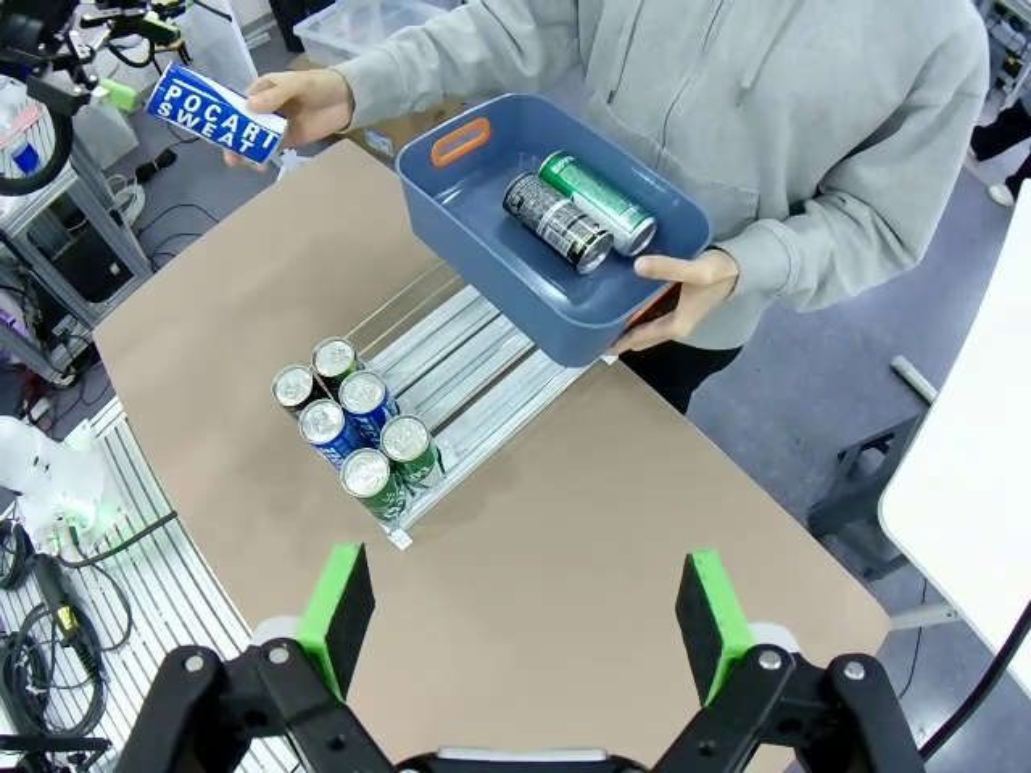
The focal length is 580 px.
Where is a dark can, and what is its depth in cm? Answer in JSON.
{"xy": [532, 202], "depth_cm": 55.8}
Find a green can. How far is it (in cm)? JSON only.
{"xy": [564, 169], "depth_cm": 56.6}
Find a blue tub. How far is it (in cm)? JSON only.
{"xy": [456, 169], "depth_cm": 60.1}
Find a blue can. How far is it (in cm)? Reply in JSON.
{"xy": [324, 425], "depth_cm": 59.1}
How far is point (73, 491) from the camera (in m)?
0.761
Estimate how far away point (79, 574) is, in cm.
78.1
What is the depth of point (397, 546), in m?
0.676
